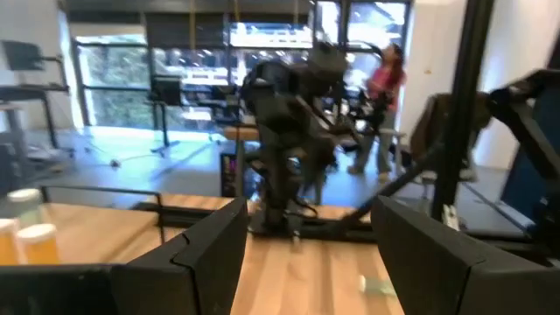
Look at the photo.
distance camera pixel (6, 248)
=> 28 cm
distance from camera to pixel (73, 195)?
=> 257 cm
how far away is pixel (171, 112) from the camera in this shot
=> 428 cm
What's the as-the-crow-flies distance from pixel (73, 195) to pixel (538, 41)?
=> 514 cm
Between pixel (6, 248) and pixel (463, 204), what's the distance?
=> 337 cm
